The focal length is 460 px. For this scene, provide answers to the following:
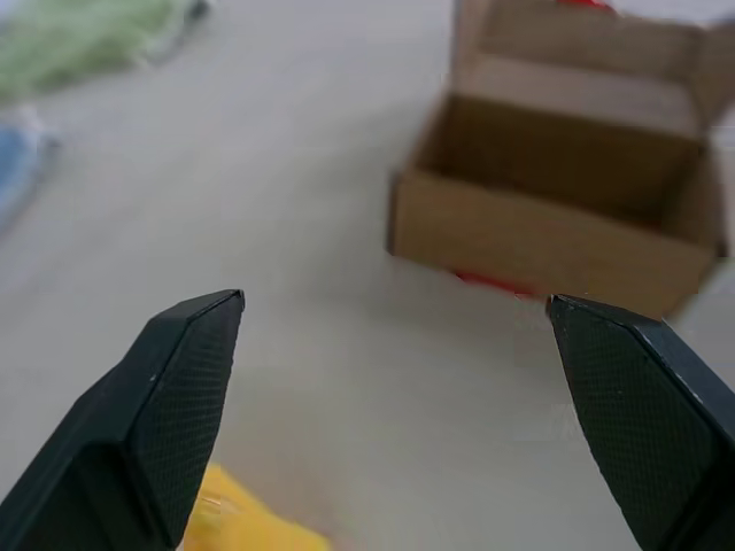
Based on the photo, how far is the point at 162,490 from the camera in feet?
0.206

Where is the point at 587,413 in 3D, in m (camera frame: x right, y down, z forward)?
(0.041, 0.026, 0.084)

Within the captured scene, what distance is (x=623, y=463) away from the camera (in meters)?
0.073

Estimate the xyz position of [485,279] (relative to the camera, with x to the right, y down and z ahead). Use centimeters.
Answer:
(6.4, 0.1, 24.7)

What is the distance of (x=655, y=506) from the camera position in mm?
65

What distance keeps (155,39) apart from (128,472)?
1.694ft

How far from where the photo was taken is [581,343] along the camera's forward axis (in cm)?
8.8

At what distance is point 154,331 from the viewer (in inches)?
2.83

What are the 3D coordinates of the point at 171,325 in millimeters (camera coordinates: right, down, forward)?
(-31, 8, 73)

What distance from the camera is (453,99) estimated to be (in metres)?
0.276

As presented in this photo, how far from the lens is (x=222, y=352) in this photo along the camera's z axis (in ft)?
0.290

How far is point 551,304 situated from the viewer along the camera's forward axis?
0.107 meters

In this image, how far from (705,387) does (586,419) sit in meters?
0.027

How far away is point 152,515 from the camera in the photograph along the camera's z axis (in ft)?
0.204

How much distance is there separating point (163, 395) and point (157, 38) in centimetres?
50.9

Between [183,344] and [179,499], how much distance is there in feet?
0.077

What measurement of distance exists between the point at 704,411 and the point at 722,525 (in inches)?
0.56
